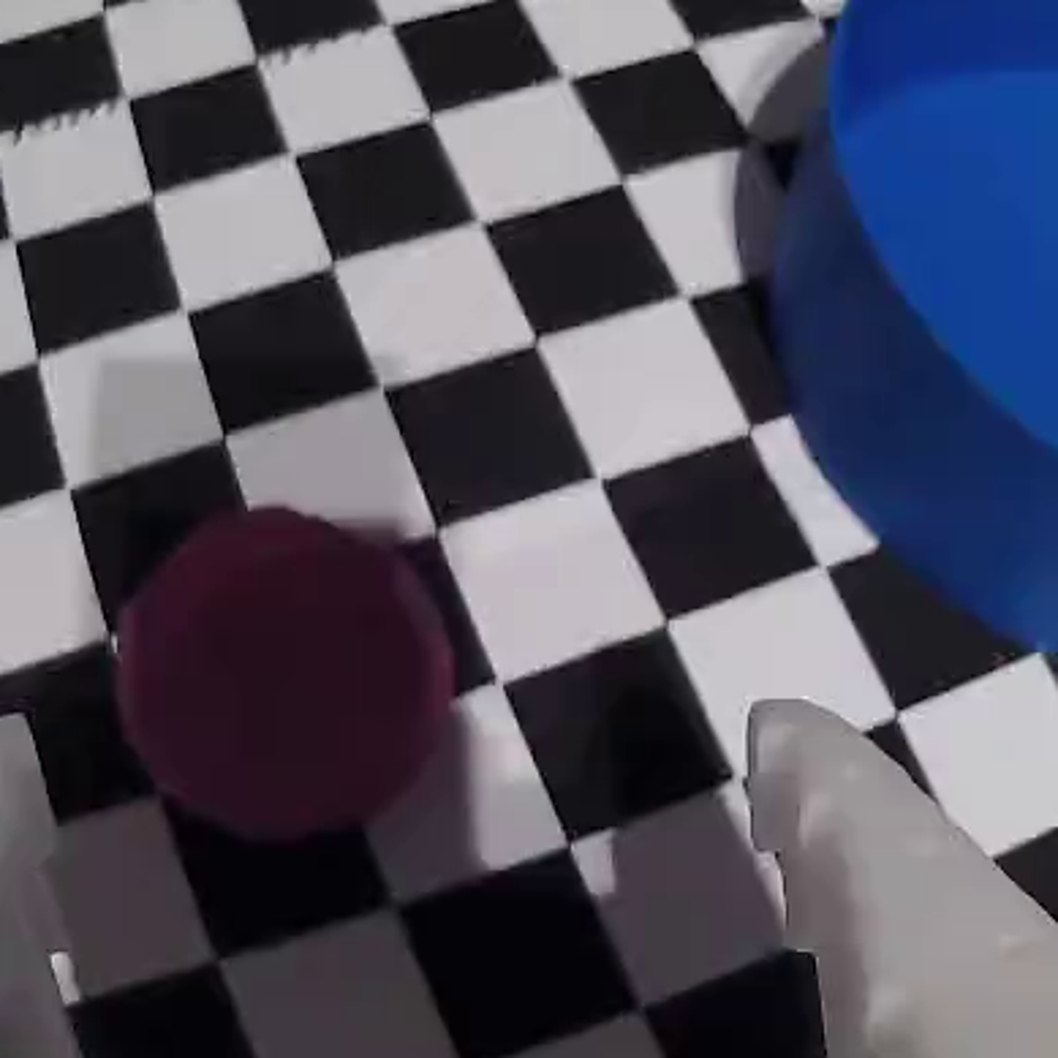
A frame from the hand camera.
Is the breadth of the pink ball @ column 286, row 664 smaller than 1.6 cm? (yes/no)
No.
